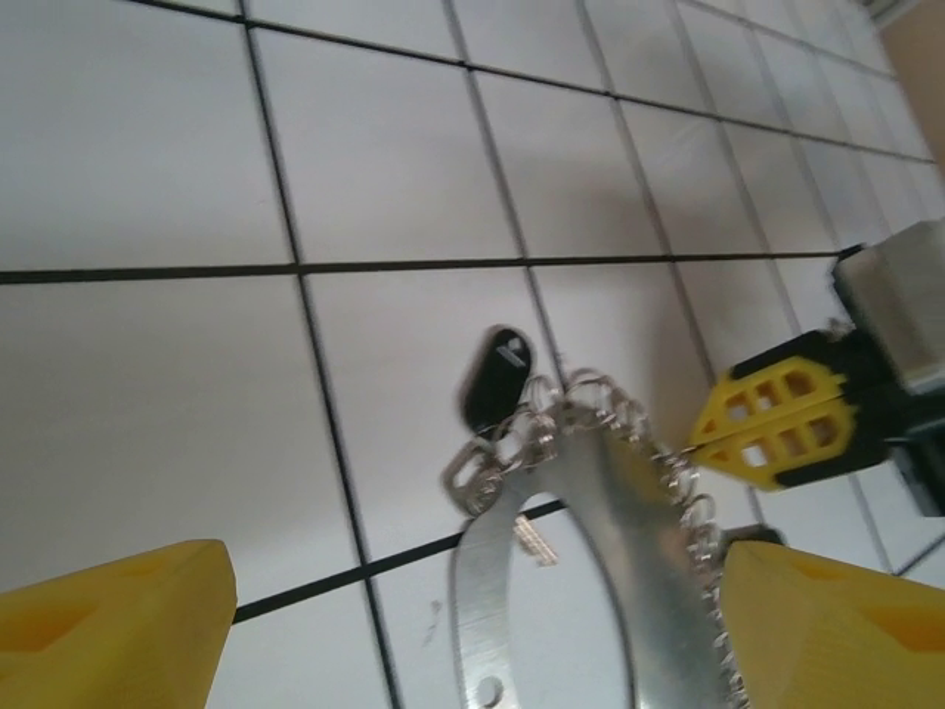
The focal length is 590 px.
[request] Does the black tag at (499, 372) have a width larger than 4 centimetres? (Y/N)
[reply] N.
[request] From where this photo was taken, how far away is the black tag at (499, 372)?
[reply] I'd estimate 22.5 centimetres.
